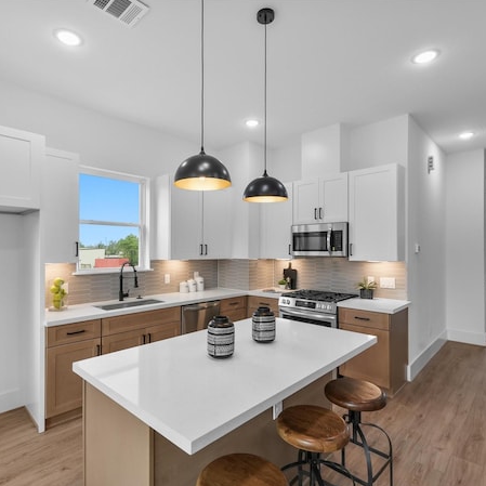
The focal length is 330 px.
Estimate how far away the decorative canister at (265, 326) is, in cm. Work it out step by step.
Opposite edges: (264, 305), (263, 343)
Physical size ~ 23.7 cm
Size in the image = sqrt((264 - 263)**2 + (343 - 305)**2) = 38 px
Depth = focal length * physical size / size in the image = 330 * 23.7 / 38 = 205.8 cm
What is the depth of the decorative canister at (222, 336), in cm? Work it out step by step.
Opposite edges: (220, 315), (220, 358)
Physical size ~ 23.2 cm
Size in the image = 358 - 315 = 43 px
Depth = focal length * physical size / size in the image = 330 * 23.2 / 43 = 178.0 cm
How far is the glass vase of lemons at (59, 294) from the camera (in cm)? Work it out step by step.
Opposite edges: (57, 278), (60, 309)
Physical size ~ 30.1 cm
Size in the image = sqrt((60 - 57)**2 + (309 - 278)**2) = 31 px
Depth = focal length * physical size / size in the image = 330 * 30.1 / 31 = 320.4 cm
